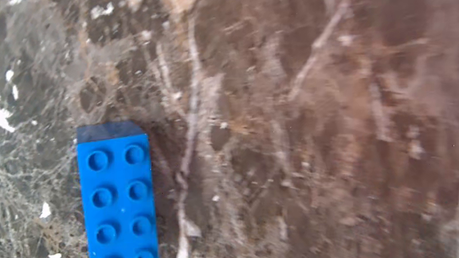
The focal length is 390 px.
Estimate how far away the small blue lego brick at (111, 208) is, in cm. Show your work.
Real size ~ 3.2 cm
Opposite edges: (83, 212), (153, 204)
Apparent size = sqrt((153 - 83)**2 + (212 - 204)**2) = 70 px
Distance = focal length * real size / apparent size = 390 * 3.2 / 70 = 17.8 cm
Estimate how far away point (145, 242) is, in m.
0.186
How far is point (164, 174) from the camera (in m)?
0.246
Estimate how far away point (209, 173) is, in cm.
25.7
